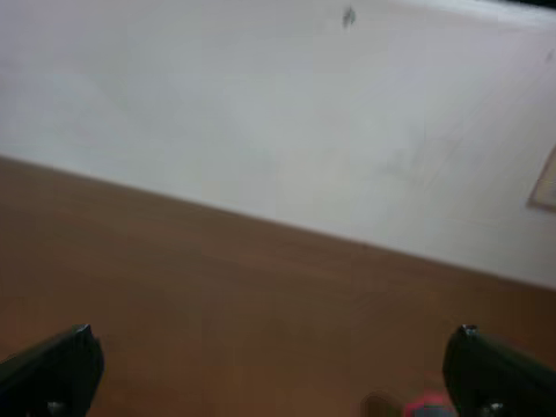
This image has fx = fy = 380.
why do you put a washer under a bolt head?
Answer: It spreads the clamping load over a larger area and protects the surface from damage.
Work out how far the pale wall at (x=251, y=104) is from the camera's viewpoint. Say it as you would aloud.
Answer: fifty-eight centimetres
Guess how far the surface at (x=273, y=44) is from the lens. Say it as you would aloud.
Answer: fifty-five centimetres
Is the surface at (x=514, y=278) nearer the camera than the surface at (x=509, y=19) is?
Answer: no
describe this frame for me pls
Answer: A blurry, tilted view of a brown area below a pale one, with two dark gripper fingers at the bottom corners and a bit of something pinkish-red at the bottom edge.
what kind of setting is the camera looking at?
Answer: It looks like an indoor spot with a plain brown surface next to a whitish, slightly marked one.
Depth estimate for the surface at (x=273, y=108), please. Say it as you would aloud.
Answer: fifty-eight centimetres
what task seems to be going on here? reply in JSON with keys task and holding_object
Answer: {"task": "unclear, no manipulation visible", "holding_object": false}
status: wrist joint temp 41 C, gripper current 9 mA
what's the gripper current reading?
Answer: 9 mA
